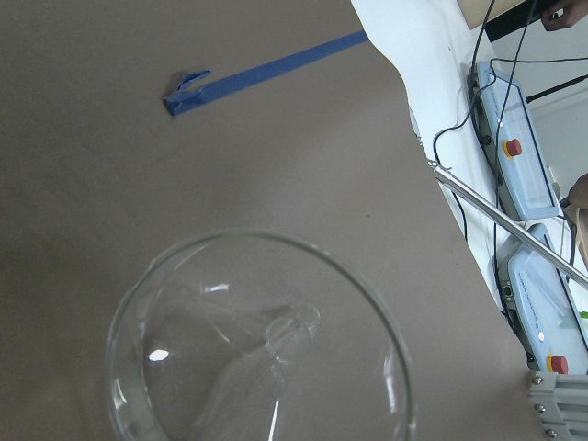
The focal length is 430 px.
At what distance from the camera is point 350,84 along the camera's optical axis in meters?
0.337

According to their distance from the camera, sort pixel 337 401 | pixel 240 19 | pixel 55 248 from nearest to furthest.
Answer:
pixel 55 248, pixel 337 401, pixel 240 19

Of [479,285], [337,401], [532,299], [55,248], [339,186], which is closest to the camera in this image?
[55,248]

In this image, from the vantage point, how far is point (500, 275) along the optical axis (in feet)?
2.214

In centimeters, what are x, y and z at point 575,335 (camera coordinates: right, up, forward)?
(51.9, -20.9, 78.2)

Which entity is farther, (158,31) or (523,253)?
(523,253)

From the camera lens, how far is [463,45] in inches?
31.87

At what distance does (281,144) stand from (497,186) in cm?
59.1

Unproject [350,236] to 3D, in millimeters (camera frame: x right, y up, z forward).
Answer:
(39, -10, 296)

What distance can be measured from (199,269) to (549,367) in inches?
25.85

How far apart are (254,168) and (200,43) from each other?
0.078 m

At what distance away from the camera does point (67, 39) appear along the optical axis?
194 millimetres

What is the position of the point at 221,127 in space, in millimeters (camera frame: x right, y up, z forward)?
(-41, 54, 242)

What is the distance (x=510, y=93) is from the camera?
836 millimetres

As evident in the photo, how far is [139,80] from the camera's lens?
0.213 meters

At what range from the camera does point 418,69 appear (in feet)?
2.152

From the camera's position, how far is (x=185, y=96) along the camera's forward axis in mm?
230

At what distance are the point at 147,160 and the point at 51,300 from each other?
3.02 inches

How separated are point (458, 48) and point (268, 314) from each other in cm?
74.0

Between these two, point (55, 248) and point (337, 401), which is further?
point (337, 401)

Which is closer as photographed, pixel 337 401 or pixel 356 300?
pixel 337 401

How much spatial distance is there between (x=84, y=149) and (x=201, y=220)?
2.47 inches

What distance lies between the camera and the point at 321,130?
0.300 m
